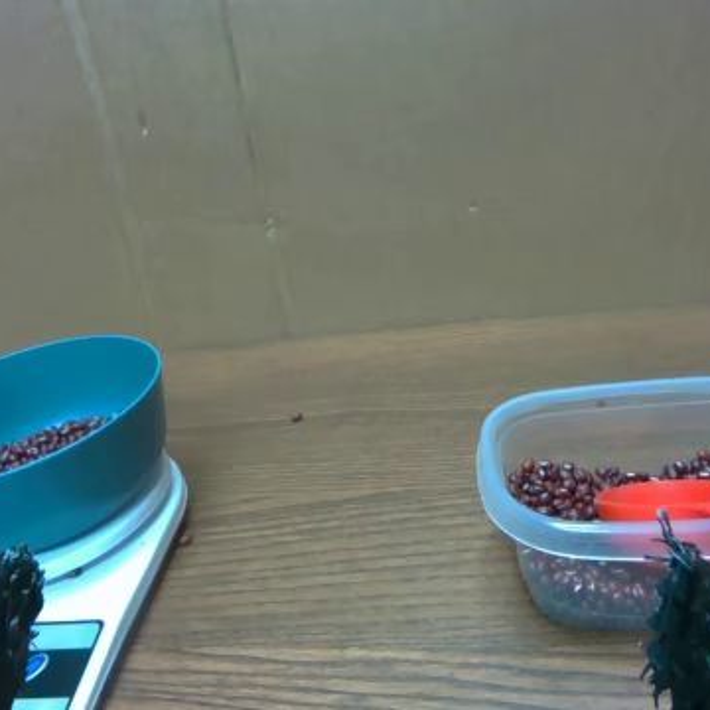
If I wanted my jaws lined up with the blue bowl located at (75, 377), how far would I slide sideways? left: 7.7 inches
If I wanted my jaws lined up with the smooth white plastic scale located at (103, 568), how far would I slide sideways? left: 5.4 inches
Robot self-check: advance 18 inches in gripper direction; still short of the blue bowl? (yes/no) no
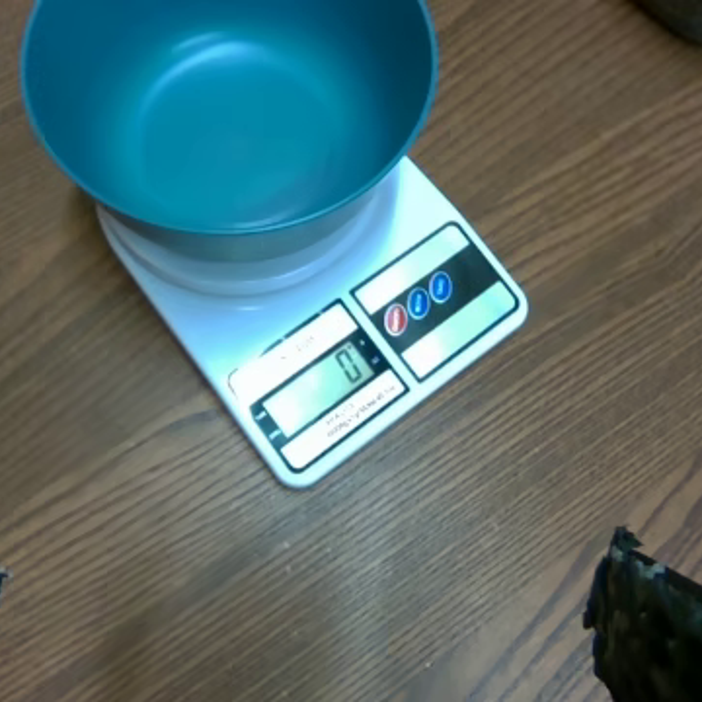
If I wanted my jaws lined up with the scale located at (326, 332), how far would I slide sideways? right: 0.6 inches
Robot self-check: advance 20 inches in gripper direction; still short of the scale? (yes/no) no
